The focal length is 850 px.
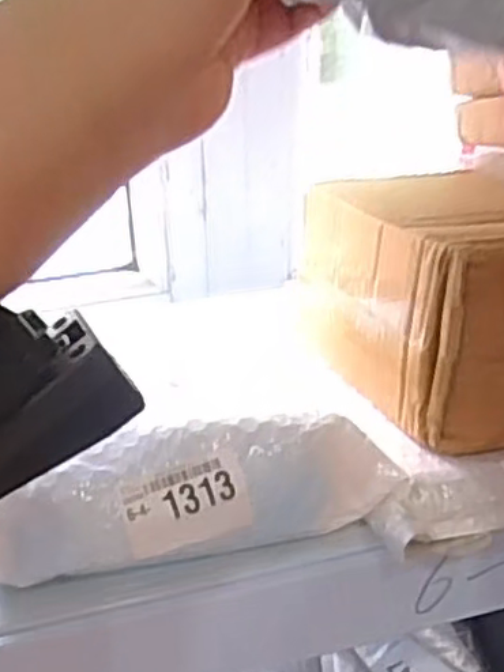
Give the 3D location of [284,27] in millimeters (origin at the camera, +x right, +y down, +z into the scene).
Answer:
(10, -100, 311)

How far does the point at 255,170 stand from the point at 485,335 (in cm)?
50.0

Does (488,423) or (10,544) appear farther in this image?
(488,423)

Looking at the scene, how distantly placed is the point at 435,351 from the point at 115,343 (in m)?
0.29

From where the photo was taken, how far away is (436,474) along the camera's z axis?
0.40m

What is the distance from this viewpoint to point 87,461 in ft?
1.19

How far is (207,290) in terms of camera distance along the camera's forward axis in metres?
0.87

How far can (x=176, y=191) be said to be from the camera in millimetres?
833

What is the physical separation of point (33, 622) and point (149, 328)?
34.9cm

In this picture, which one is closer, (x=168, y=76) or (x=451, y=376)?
(x=168, y=76)

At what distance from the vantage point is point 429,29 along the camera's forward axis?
304 mm

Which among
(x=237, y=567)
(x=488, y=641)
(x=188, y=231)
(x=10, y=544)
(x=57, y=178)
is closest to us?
(x=57, y=178)

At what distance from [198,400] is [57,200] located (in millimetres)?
299

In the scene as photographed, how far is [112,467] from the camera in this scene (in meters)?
0.36

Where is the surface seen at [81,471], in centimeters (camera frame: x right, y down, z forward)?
(-7.3, 5.8, 35.7)

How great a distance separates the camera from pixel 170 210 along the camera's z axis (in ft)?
2.75

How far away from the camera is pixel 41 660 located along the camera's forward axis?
34.7 centimetres

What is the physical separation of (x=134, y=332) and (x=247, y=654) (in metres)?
0.33

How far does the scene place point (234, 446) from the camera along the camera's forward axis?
0.38 metres

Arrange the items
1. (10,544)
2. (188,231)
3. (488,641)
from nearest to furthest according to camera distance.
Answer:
(10,544) → (488,641) → (188,231)

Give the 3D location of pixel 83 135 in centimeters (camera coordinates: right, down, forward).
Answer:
(-4.3, -4.9, 22.6)

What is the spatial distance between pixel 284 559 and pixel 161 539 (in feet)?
0.22

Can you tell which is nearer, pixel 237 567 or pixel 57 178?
pixel 57 178
